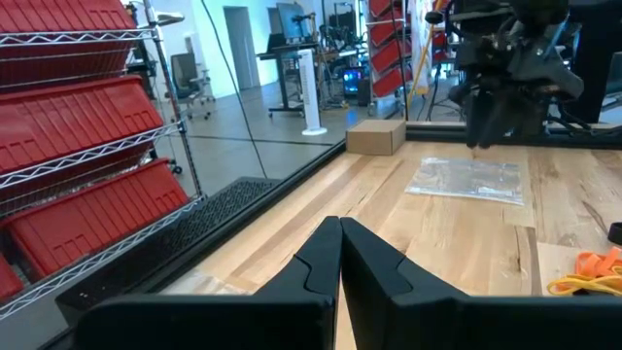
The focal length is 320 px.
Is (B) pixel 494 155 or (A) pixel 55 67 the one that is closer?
(B) pixel 494 155

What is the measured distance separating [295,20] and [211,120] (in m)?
2.045

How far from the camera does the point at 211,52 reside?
4.995 metres

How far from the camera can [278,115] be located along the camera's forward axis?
4819mm

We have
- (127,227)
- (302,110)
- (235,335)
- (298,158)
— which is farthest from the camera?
(302,110)

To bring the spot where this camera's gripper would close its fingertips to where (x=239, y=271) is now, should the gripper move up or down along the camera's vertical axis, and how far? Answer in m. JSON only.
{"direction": "down", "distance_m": 0.091}

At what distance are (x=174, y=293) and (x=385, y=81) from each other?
3.706 metres

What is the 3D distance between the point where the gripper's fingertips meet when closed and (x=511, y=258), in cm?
31.4

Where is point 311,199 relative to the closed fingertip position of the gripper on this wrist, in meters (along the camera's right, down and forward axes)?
(-0.014, 0.017, 0.417)

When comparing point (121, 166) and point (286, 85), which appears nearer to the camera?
point (121, 166)

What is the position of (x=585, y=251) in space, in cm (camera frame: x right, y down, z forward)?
(29.1, 7.8, 33.4)

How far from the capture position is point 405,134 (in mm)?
745

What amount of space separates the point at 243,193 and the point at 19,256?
0.717m

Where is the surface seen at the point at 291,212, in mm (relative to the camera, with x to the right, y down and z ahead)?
(-35, 53, 492)

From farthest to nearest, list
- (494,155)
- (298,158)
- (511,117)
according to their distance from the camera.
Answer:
(298,158), (494,155), (511,117)

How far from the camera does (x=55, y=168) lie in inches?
35.45

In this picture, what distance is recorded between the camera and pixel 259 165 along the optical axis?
9.532 feet

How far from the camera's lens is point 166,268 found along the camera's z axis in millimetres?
367

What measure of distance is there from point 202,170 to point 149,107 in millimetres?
1854

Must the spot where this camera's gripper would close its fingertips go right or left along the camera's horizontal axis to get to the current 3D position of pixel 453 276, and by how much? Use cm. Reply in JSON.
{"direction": "right", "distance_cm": 13.4}

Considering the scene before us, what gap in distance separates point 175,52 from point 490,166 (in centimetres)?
509.7

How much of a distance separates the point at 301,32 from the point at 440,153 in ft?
12.286

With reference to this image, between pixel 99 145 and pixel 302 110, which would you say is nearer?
pixel 99 145

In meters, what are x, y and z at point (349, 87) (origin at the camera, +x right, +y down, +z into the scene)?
(0.474, -1.195, 4.169)

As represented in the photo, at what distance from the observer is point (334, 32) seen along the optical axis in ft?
13.691

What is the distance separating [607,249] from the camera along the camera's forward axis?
333mm

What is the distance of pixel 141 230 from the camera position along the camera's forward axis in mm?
1160
